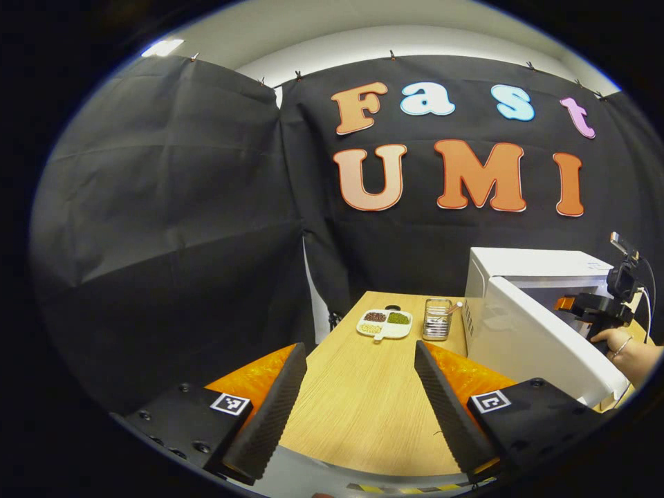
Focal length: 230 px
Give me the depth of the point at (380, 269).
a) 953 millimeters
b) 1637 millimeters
a

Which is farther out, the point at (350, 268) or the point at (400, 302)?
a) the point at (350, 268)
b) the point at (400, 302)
a

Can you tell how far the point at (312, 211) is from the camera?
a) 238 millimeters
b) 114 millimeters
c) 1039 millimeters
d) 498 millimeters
c

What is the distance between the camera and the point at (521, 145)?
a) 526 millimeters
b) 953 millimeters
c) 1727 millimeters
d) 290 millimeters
a

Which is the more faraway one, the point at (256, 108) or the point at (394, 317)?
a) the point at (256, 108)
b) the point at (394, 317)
a

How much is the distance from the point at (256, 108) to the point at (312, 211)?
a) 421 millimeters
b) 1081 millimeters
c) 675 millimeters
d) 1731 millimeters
c

